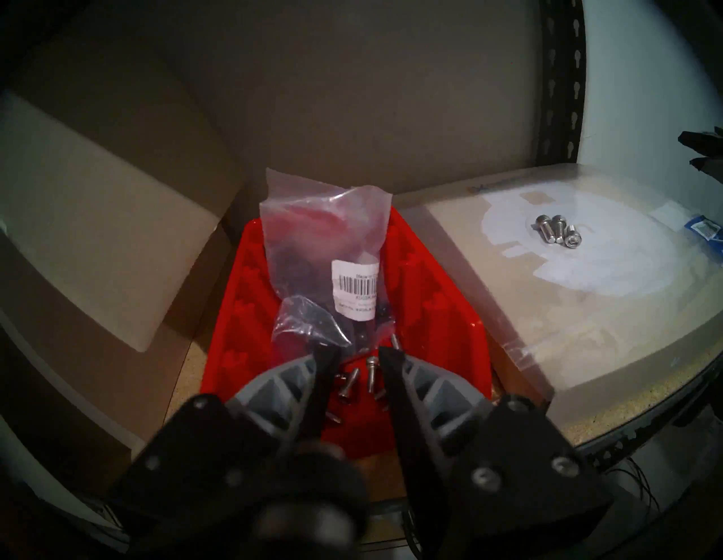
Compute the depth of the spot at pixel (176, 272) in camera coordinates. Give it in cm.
13.5 centimeters
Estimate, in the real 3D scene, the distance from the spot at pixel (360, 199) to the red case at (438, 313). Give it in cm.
6.2 centimeters
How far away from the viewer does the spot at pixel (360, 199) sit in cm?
12.6 centimeters
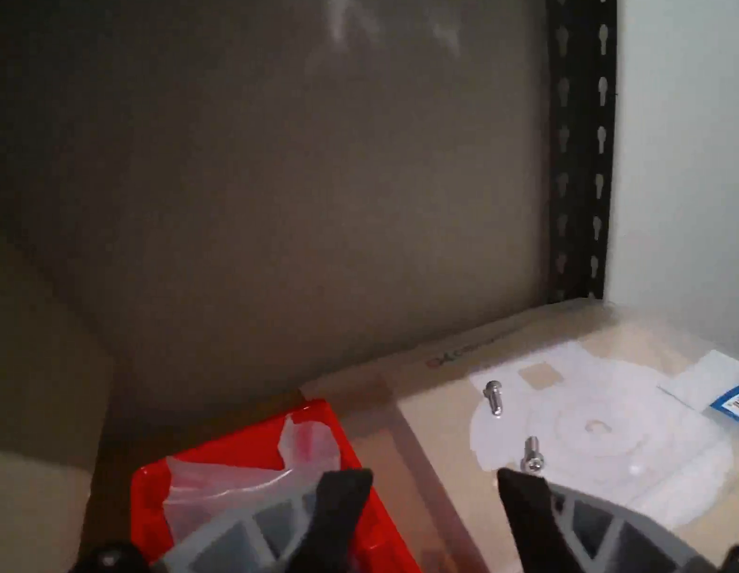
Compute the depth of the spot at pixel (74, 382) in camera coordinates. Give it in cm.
25.2 centimeters
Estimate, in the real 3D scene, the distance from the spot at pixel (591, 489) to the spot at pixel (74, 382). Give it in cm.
27.7 centimeters
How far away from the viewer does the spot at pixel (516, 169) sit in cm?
38.7 centimeters
